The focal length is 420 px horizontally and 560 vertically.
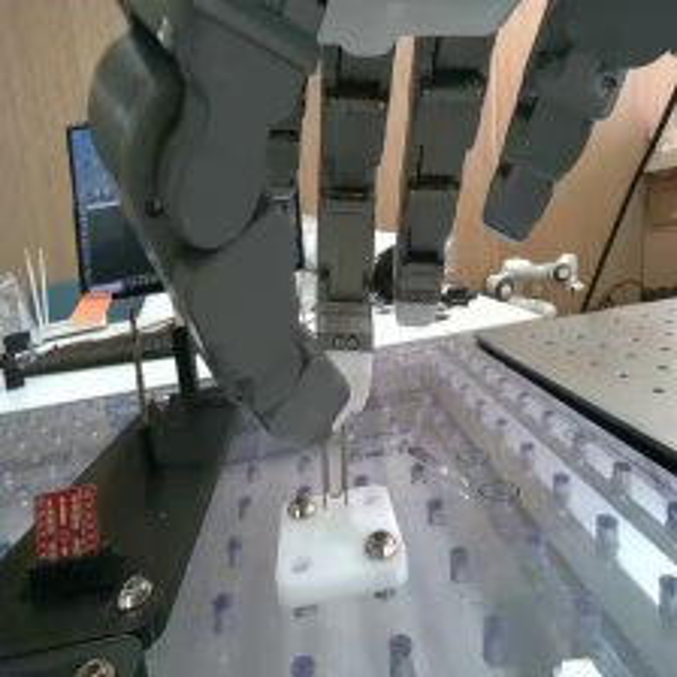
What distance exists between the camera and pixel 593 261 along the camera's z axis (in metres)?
2.772

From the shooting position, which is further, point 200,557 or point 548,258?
point 548,258

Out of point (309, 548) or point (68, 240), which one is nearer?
point (309, 548)

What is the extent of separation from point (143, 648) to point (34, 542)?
7.3cm

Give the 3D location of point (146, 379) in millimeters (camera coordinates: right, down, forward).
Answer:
(-316, 51, 663)

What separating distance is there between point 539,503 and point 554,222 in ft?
9.658

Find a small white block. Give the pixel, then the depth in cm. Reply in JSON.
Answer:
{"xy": [340, 569], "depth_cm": 12.3}

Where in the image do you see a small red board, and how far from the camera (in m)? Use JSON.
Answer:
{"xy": [68, 524], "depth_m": 0.134}

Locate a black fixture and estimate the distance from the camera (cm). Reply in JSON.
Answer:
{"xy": [167, 491], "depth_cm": 17.8}

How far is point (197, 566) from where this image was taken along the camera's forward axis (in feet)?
0.467

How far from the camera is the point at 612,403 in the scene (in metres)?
0.213

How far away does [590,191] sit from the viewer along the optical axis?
8.928 ft

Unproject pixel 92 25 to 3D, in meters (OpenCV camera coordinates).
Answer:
(-1.475, -1.382, 2.415)

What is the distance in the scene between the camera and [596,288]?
2.783 m

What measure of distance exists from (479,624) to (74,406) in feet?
1.110

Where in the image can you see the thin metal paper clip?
(333, 466)

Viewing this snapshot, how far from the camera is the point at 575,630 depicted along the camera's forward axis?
103 millimetres

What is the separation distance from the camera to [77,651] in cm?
10.6

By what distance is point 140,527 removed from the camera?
0.511 feet

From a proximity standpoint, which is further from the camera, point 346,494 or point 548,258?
point 548,258

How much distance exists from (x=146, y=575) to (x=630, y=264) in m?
3.365
